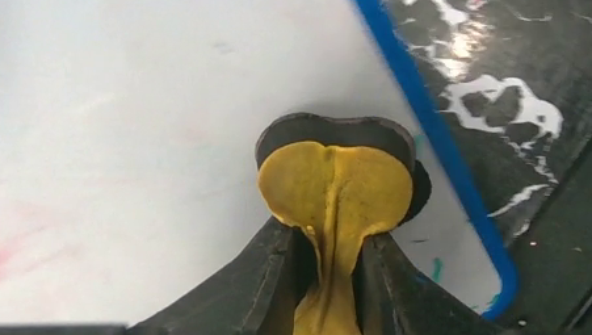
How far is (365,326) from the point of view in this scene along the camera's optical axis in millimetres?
127

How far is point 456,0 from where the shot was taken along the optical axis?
21.8 cm

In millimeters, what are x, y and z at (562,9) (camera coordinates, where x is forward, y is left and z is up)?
(205, -100, 59)

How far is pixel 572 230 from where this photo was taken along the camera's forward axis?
0.662 ft

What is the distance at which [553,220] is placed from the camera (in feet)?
0.666

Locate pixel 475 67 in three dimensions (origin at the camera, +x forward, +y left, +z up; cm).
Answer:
(21.4, -7.0, 3.8)

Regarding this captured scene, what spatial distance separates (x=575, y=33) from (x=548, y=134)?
0.128 feet

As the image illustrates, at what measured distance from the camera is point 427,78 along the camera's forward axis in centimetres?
21.9

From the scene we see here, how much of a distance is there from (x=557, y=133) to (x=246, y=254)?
14.1cm

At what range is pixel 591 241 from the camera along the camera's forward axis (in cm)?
20.1

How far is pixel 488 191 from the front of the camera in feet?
0.683

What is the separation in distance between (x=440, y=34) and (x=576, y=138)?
0.212 feet

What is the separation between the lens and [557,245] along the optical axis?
0.203 m

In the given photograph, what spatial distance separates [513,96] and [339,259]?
0.383 ft

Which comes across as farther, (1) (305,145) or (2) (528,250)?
(2) (528,250)

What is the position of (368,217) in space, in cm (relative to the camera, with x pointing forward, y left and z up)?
(12.6, -1.6, -1.1)

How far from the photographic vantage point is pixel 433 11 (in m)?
0.221

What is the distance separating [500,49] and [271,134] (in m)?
0.123

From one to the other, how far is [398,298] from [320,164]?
4.1 cm
